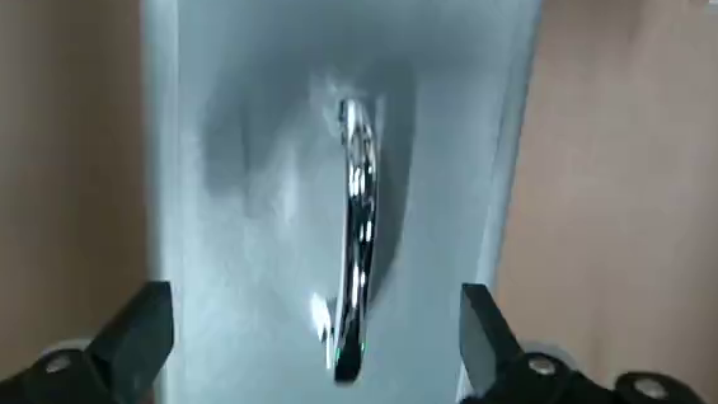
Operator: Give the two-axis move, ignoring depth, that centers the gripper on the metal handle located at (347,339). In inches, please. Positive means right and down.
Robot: [0.3, 1.4]
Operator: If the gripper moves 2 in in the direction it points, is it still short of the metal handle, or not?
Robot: no
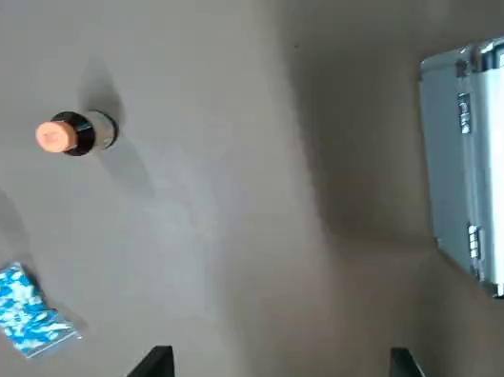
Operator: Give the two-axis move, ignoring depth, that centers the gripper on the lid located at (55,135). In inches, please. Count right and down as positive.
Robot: [-9.0, -4.7]
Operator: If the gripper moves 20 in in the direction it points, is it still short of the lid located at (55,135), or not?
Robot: no
